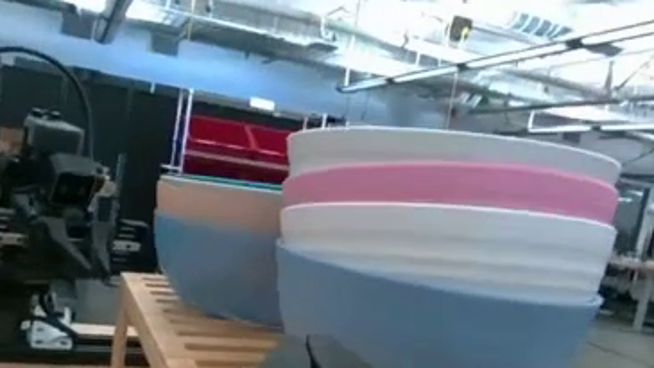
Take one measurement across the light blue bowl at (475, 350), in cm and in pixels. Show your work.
Actual span ≈ 12.0 cm
Edges: (284, 322), (567, 367)
Apparent span = √((567 − 284)² + (367 − 322)²) = 287 px
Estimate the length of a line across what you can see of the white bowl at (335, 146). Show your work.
Actual span ≈ 12.8 cm
Edges: (289, 149), (611, 158)
Apparent span = √((611 − 289)² + (158 − 149)²) = 322 px
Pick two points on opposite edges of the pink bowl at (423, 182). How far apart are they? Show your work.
Actual span ≈ 13.1 cm
Edges: (289, 179), (617, 196)
Apparent span = √((617 − 289)² + (196 − 179)²) = 328 px
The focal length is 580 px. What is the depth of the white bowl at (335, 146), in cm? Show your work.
Distance from the camera = focal length × actual span / apparent span = 580 × 12.8 / 322 = 23.1 cm
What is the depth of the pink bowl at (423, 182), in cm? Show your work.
Distance from the camera = focal length × actual span / apparent span = 580 × 13.1 / 328 = 23.2 cm
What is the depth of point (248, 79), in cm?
548.2
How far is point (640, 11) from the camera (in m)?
4.618
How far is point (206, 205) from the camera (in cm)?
36.6
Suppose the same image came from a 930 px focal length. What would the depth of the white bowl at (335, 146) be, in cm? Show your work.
Distance from the camera = focal length × actual span / apparent span = 930 × 12.8 / 322 = 37.0 cm
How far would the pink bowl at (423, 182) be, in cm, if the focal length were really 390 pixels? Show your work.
Distance from the camera = focal length × actual span / apparent span = 390 × 13.1 / 328 = 15.6 cm
